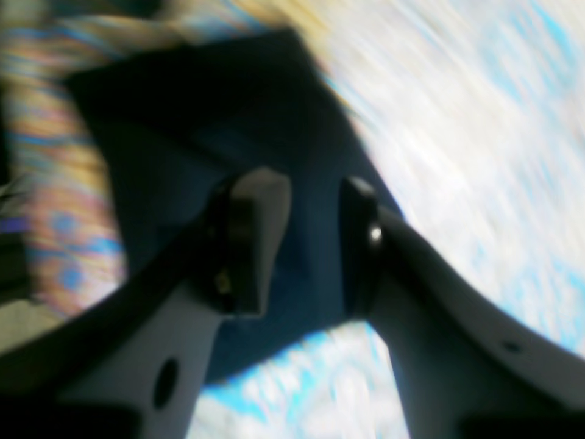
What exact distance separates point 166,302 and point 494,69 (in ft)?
1.078

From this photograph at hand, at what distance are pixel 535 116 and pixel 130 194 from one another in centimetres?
34.4

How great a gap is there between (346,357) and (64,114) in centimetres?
28.6

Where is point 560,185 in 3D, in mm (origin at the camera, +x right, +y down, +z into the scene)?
(245, -31, 298)

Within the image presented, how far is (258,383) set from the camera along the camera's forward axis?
27.1 cm

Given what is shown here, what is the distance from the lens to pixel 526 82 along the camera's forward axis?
0.945 ft

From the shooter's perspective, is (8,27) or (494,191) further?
(494,191)

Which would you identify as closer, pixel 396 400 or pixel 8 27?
pixel 8 27

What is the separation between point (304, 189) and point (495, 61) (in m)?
0.200

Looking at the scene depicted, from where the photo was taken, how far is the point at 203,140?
0.795 feet

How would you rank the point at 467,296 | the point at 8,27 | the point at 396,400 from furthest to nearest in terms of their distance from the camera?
the point at 396,400
the point at 8,27
the point at 467,296

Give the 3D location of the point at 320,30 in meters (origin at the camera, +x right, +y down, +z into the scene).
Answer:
(0.022, -0.148, 0.262)

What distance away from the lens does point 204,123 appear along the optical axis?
0.250 meters

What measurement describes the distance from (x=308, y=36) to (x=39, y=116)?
20.5 centimetres

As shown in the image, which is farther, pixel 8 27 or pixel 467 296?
pixel 8 27

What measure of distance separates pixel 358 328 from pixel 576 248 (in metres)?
0.221

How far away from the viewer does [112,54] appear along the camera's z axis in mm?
243

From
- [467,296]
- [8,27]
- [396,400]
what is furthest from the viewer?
[396,400]

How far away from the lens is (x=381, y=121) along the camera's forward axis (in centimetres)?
27.3

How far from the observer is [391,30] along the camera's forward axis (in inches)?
10.61

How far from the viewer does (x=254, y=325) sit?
0.881 ft

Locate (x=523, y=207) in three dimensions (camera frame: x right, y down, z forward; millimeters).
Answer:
(207, -11, 294)

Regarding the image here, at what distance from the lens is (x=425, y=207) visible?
0.924 ft
